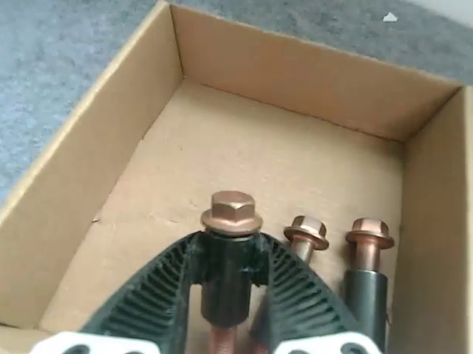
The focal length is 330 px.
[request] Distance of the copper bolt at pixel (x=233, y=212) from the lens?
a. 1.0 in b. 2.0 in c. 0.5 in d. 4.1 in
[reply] d.
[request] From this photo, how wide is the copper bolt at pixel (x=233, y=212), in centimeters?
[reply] 1.8 cm.
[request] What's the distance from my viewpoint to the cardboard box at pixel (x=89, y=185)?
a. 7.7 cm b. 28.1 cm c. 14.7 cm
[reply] c.
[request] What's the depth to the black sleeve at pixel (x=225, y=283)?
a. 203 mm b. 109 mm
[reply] b.
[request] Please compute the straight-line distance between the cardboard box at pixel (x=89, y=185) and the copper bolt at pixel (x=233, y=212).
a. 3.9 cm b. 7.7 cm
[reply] b.
